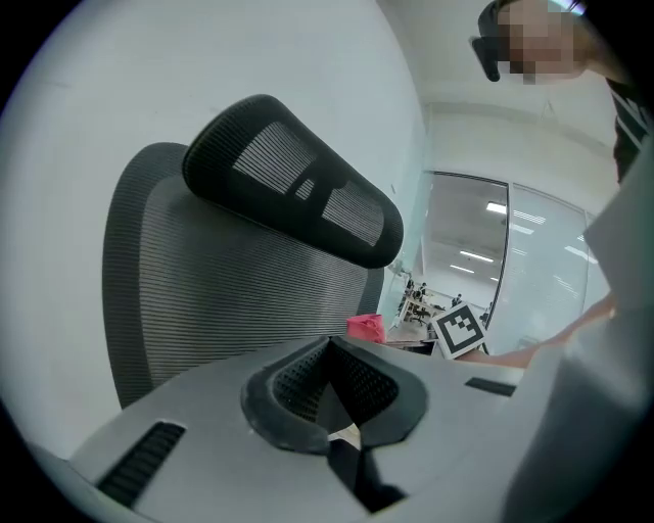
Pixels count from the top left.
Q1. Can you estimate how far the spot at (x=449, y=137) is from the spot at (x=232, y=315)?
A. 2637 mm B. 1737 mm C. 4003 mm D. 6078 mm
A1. A. 2637 mm

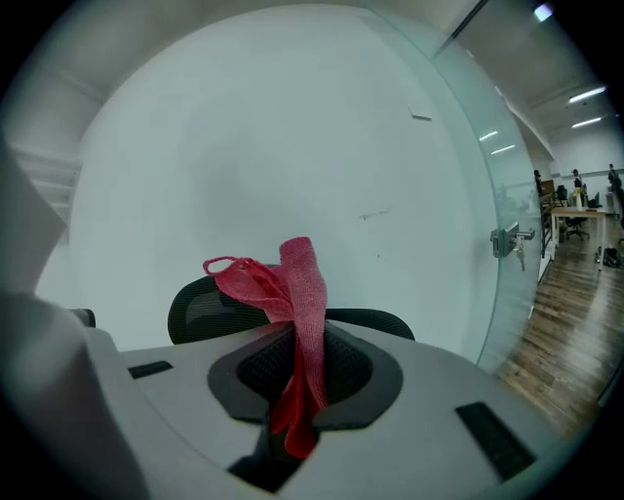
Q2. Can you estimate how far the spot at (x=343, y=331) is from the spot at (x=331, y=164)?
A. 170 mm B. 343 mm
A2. B. 343 mm

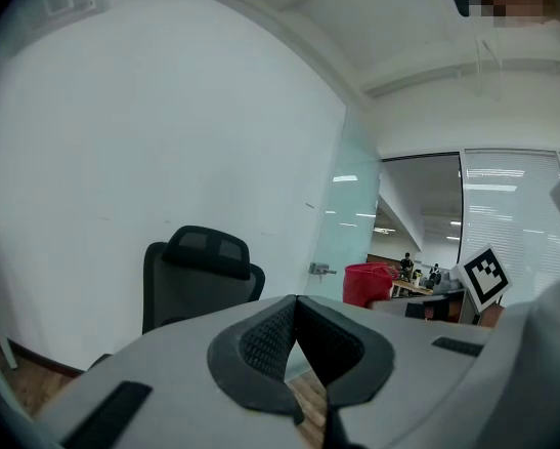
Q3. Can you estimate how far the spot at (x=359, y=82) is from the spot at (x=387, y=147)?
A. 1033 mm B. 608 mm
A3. A. 1033 mm

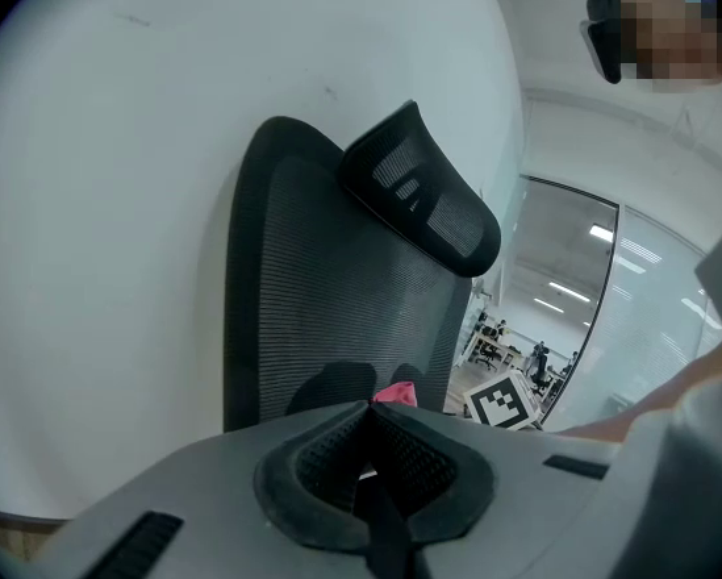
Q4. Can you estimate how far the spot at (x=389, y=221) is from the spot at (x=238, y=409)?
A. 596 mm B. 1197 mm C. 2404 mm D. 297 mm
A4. D. 297 mm

